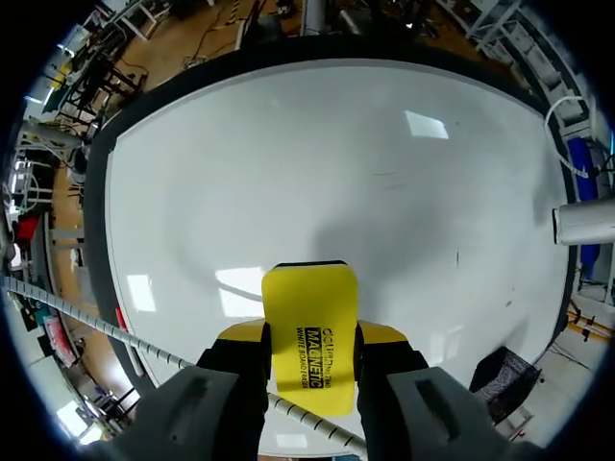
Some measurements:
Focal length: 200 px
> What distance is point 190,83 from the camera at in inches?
6.9 inches or so.
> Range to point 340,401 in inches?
The camera is 3.4 inches from point 340,401.
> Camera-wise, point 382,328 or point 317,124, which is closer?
Point 382,328 sits closer.
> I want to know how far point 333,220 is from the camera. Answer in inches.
Maybe 6.9 inches.
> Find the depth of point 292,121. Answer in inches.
Roughly 6.8 inches from the viewpoint.
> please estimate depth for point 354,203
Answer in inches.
Roughly 6.9 inches from the viewpoint.
